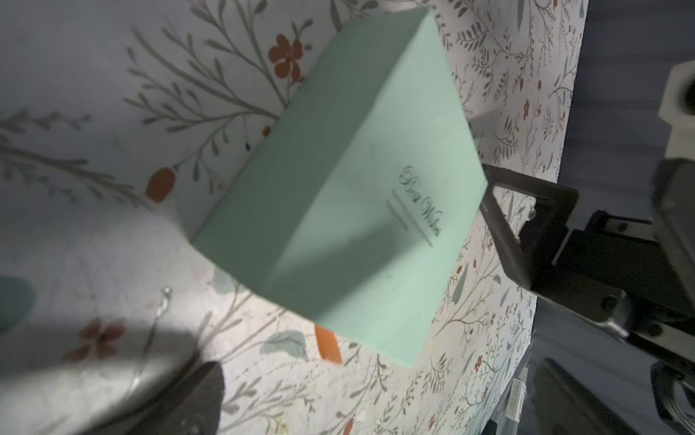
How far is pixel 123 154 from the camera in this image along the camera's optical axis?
7.6 centimetres

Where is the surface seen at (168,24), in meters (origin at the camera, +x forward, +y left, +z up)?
(0.075, 0.041, 0.043)

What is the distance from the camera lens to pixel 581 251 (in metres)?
0.175

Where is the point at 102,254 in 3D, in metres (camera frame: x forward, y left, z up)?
(0.079, 0.056, -0.008)

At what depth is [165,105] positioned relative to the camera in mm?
80

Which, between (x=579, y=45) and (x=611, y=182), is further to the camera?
(x=611, y=182)

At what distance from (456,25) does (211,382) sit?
184mm

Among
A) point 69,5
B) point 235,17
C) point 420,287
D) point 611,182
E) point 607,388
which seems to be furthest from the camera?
point 607,388

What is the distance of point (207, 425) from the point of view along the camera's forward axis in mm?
94

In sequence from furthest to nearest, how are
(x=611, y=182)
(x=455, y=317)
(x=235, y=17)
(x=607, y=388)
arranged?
(x=607, y=388) → (x=611, y=182) → (x=455, y=317) → (x=235, y=17)

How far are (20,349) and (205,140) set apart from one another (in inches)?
2.19

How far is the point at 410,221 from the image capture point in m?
0.105

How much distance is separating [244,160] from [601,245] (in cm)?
19.1

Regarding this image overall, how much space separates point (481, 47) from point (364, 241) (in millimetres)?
168

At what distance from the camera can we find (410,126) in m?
0.092

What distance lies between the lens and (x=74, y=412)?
0.083 metres

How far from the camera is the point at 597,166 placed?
439 mm

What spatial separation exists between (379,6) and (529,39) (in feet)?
0.648

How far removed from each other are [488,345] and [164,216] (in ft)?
1.170

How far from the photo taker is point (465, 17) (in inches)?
6.56

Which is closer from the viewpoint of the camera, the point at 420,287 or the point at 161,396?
the point at 161,396

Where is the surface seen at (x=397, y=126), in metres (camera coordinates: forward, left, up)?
(0.089, -0.015, 0.025)

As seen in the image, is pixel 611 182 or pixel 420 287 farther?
pixel 611 182
